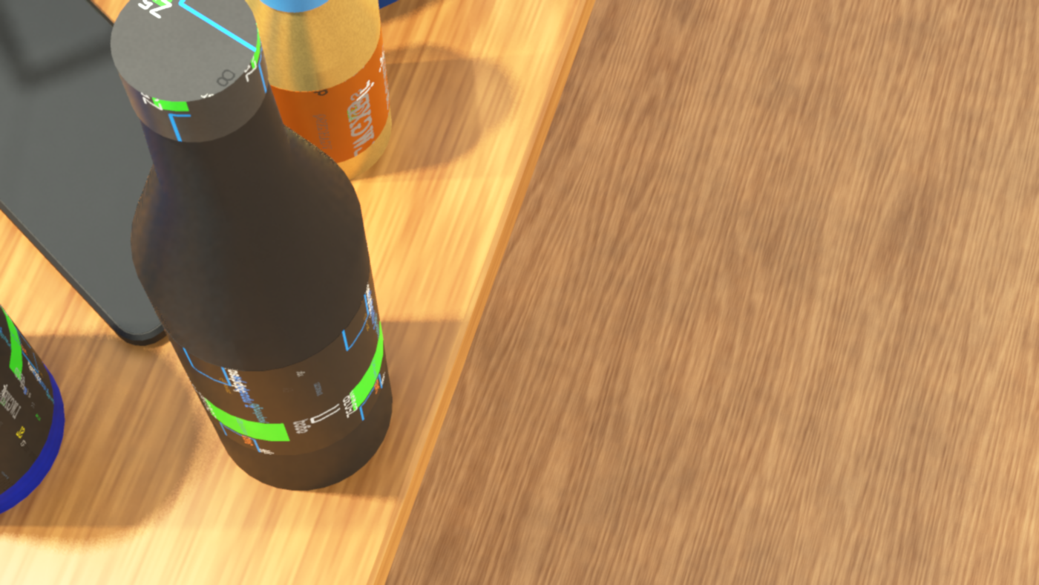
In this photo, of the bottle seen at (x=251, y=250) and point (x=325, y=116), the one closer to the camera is the bottle seen at (x=251, y=250).
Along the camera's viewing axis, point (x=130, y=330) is 21.2 inches out.
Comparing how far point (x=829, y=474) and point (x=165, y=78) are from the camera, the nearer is point (x=165, y=78).
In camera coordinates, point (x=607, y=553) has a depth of 51.1 inches.
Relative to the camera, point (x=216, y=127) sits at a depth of 13.1 inches.
